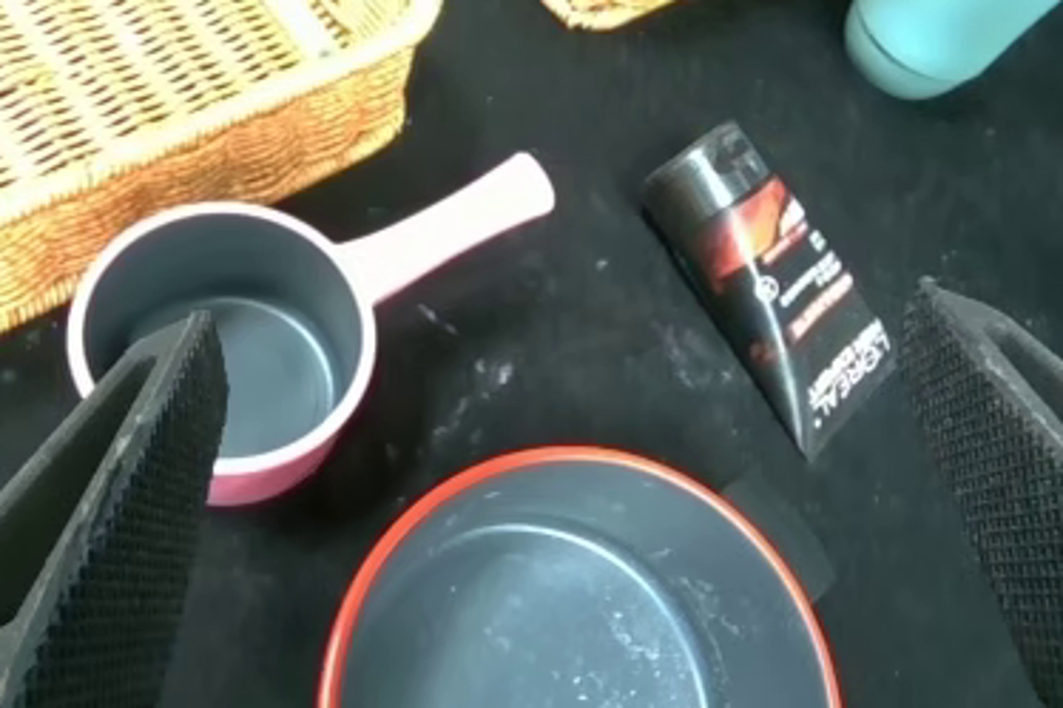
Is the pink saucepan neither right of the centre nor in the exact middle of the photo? yes
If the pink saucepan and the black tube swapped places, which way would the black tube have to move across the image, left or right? left
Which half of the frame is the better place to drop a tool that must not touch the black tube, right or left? left
